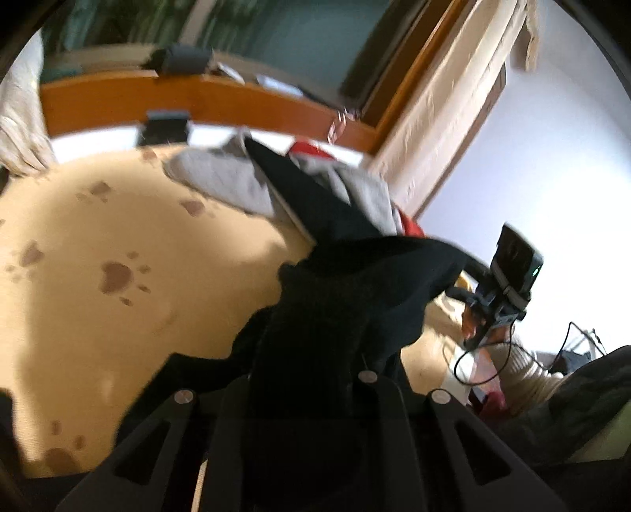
(1) Seen from the camera, which is farther off, the spot at column 472, row 201 or the spot at column 441, row 317?
Solution: The spot at column 472, row 201.
(2) Along the viewing direction, how far away is the spot at column 492, row 143?
Solution: 1.56 metres.
(3) camera to the spot at column 270, row 138 distance pls
Solution: 0.59 metres.
(4) Compare the spot at column 174, row 330 with the spot at column 509, row 182: which one is closer to the camera?
Solution: The spot at column 174, row 330.
(5) From the camera, how far is the spot at column 475, row 147?
Solution: 1.69 metres.
(6) Between the spot at column 475, row 147 and the spot at column 472, row 201, how far is it?
Solution: 0.53 metres.
